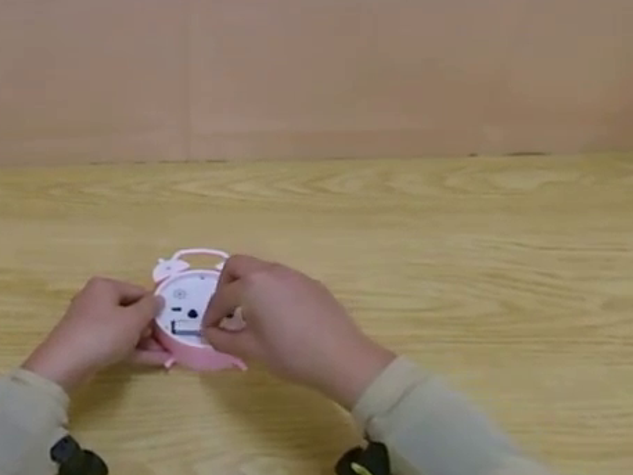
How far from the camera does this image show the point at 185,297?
0.594 m

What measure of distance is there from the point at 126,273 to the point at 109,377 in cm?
12.2

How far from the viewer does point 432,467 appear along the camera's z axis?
0.451 metres

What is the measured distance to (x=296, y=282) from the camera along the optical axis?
502mm

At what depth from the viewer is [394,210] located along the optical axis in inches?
30.10

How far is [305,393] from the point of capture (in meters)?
0.587

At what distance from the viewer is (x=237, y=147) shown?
0.792 metres

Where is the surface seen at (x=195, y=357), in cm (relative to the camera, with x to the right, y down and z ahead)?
(-9.7, 11.3, 57.7)

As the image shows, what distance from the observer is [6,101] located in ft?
2.181

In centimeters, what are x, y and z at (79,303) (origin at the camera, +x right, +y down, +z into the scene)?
(-17.9, 6.4, 51.4)

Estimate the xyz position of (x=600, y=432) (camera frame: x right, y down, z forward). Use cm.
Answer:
(18.3, 14.6, 60.9)

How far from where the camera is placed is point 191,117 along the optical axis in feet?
2.425

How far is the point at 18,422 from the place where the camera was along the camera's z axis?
16.22 inches
